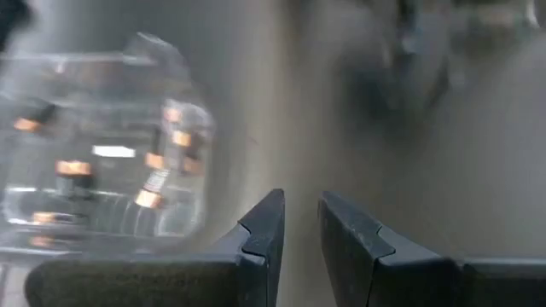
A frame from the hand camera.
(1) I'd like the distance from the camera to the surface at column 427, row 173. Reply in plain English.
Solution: In camera coordinates, the surface at column 427, row 173 has a depth of 0.260 m.
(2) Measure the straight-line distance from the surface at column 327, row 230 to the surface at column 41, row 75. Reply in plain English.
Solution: distance from the surface at column 327, row 230 to the surface at column 41, row 75 is roughly 0.425 m
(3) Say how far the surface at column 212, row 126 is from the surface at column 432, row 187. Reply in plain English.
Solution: Going straight from the surface at column 212, row 126 to the surface at column 432, row 187 covers 0.228 m.
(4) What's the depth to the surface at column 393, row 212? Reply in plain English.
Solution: The surface at column 393, row 212 lies at roughly 0.257 m from the camera.
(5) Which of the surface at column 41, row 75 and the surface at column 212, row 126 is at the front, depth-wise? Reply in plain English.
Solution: In the depth comparison of the surface at column 41, row 75 and the surface at column 212, row 126, the closer one is the surface at column 212, row 126.
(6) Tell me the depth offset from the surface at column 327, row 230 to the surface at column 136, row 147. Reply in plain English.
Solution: The difference in camera distance, the surface at column 136, row 147 minus the surface at column 327, row 230, is 0.217 m.
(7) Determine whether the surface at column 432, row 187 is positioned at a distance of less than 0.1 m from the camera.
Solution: no
